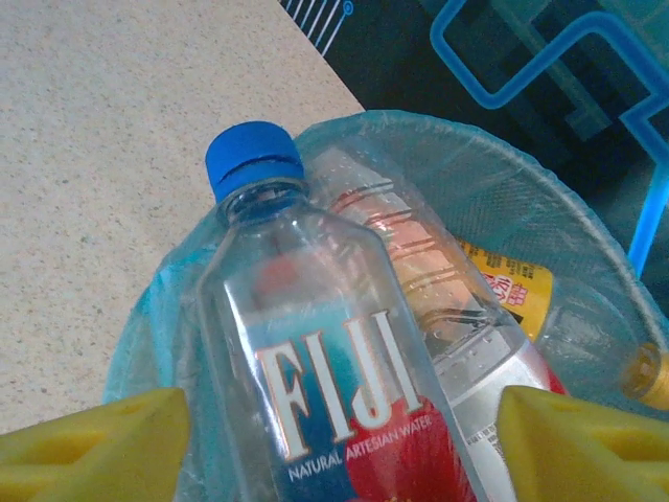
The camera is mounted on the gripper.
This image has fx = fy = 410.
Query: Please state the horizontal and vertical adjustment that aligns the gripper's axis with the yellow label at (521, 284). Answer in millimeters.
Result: In the gripper's own frame, pointing the fingers straight at the yellow label at (521, 284) calls for a shift of 90 mm to the right and 30 mm down.
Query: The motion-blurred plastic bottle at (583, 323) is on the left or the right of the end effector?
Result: Confirmed: right.
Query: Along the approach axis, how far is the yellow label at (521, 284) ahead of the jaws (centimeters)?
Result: Around 10.7 cm forward.
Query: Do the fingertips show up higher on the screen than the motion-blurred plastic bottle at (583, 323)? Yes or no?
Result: No.
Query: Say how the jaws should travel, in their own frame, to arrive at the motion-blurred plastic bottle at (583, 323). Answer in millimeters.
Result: It's 149 mm to the right, 75 mm down and 137 mm forward in the gripper's frame.
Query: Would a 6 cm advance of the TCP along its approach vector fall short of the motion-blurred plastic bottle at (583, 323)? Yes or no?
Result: yes
